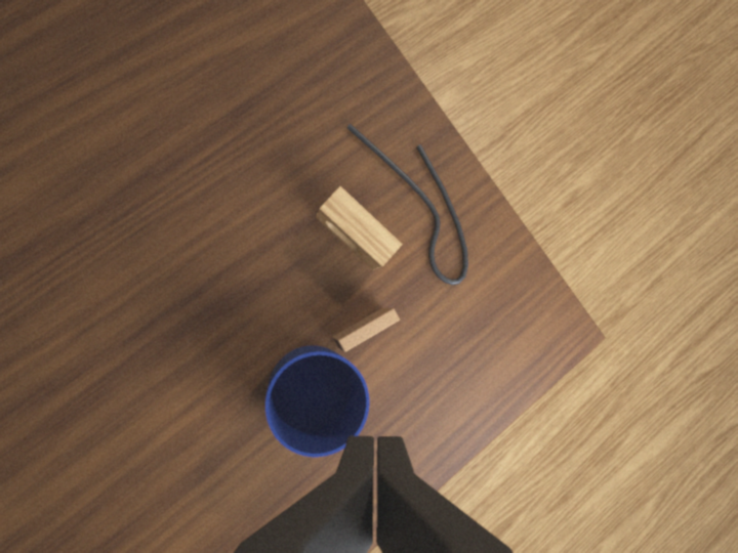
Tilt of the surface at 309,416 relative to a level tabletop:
0°
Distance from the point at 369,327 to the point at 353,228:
9.4 centimetres
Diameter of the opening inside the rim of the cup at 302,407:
8.2 centimetres
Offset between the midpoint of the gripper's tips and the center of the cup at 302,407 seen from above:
3.4 centimetres
